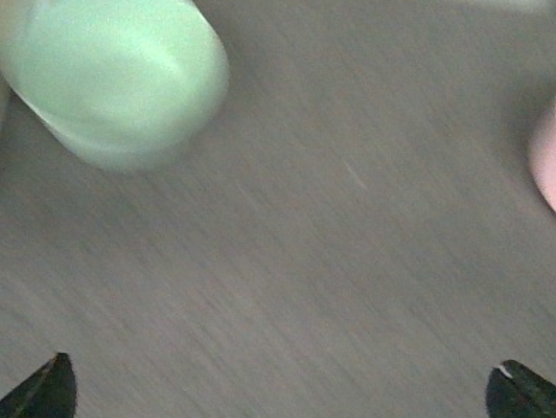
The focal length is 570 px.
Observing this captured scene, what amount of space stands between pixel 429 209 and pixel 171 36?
0.195 m

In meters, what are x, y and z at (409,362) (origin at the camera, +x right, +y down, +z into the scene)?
(0.075, 0.088, 0.325)

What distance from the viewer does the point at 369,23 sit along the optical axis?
43.2cm

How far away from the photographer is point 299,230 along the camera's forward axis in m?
0.344

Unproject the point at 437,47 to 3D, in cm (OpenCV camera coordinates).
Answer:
(11.7, -11.8, 43.9)

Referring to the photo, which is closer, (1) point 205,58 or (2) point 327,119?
(1) point 205,58

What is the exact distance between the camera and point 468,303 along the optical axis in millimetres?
351

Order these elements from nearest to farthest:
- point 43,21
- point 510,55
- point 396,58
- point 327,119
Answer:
point 43,21 → point 327,119 → point 396,58 → point 510,55

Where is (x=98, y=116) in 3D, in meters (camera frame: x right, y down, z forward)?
(-0.107, -0.054, 0.332)

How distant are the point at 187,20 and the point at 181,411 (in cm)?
22.2

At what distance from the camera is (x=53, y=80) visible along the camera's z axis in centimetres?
33.0

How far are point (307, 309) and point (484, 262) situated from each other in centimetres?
12.3

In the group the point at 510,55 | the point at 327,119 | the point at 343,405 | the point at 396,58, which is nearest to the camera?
the point at 343,405

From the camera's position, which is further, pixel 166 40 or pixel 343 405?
pixel 166 40

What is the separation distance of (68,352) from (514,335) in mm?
261

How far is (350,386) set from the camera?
12.21 inches

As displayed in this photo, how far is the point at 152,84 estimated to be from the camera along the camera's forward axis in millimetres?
351

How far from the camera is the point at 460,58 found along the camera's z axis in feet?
1.443

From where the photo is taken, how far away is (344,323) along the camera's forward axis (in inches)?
12.82

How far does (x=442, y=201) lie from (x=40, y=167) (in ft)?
0.825

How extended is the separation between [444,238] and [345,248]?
68 mm

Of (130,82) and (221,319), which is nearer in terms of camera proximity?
(221,319)

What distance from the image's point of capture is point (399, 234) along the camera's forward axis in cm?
36.1
